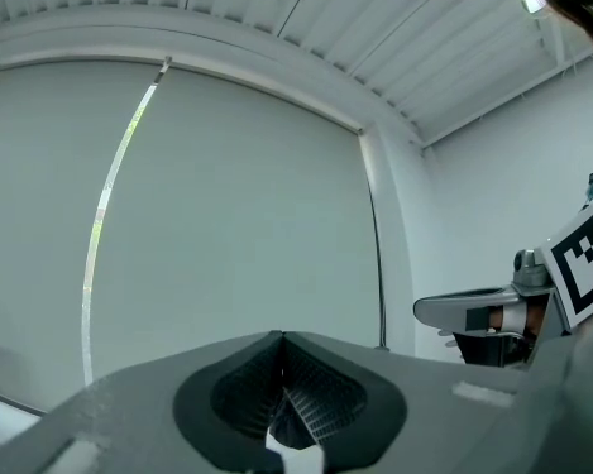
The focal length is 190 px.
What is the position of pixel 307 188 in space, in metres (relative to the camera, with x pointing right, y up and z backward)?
(0.075, 0.309, -1.210)

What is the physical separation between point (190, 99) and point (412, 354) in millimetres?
2203

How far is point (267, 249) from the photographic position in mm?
962

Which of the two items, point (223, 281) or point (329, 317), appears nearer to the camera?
point (223, 281)

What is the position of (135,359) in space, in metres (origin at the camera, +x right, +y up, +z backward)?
(-0.630, -0.497, -0.530)

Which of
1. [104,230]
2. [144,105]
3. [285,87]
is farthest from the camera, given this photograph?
[285,87]

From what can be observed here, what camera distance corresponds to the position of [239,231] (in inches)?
35.59

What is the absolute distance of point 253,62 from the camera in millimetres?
1052

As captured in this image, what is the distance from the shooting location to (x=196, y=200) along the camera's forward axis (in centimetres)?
82.3

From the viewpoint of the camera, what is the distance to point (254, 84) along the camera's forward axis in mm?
1174

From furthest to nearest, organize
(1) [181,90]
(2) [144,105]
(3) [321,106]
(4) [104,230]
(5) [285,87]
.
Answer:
(3) [321,106]
(5) [285,87]
(1) [181,90]
(2) [144,105]
(4) [104,230]

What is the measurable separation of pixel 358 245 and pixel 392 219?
0.372 m

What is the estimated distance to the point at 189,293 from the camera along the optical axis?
71.6 cm

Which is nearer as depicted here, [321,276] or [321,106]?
[321,276]

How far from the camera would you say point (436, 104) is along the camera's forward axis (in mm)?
1625

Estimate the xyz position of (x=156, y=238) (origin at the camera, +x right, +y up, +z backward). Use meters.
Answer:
(-0.597, -0.005, -0.692)

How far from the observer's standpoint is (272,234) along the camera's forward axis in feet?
3.272

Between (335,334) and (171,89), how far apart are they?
1.820 m

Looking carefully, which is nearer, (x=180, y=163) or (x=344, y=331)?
(x=180, y=163)

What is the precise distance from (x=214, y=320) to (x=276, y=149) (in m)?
1.039

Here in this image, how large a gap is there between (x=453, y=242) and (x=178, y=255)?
8.095 feet

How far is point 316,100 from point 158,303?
176.1cm

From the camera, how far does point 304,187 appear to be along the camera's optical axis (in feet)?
3.921
